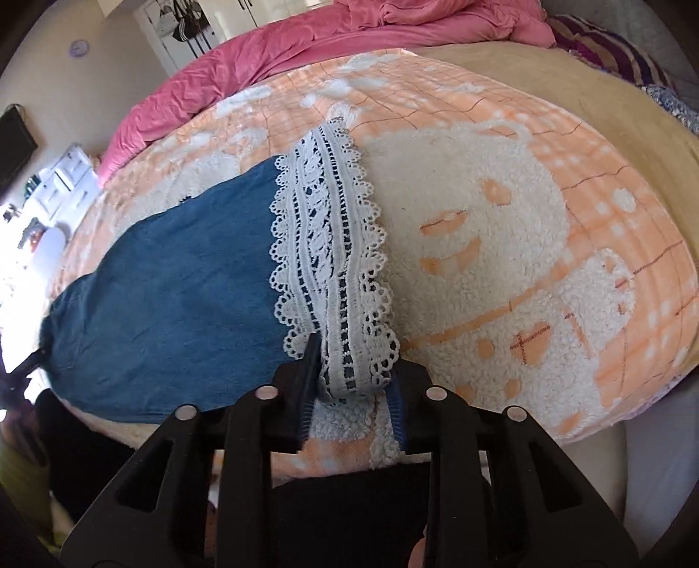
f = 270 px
Input: How far back from the lens is the denim leg at (175, 297)? Roughly is fine. Don't use digits.
Output: Seventeen centimetres
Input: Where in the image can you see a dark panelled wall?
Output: Not visible
Input: depth from camera for the spot at pixel (559, 271)
Roughly is fine. Don't use digits.
Output: Eleven centimetres
Input: distance from camera to the spot at pixel (484, 367)? Roughly is fine. Don't use digits.
Output: Ten centimetres
